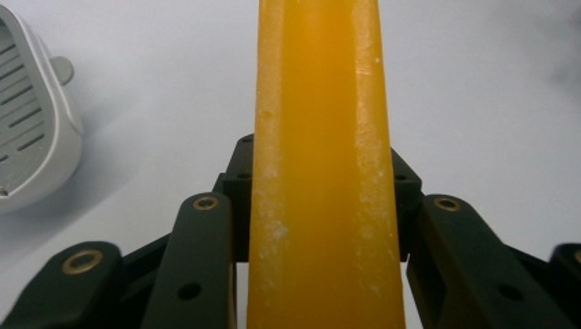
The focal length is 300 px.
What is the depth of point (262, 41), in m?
0.083
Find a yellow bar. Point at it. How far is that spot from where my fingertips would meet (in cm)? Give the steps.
Where the fingertips would meet: pixel (303, 151), depth ≈ 10.8 cm
Yellow bar: pixel (325, 280), depth ≈ 6.7 cm
Ahead = object depth - fingertip depth = 6.7 - 10.8 = -4.1 cm
Right of the fingertips ≈ 0.3 cm
Down from the fingertips ≈ 3.1 cm
Straight-line distance = sqrt(ahead^2 + right^2 + down^2) = sqrt((-4.1)^2 + 0.3^2 + 3.1^2) = 5.1 cm
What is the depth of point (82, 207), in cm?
19.5
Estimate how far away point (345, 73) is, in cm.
7.8
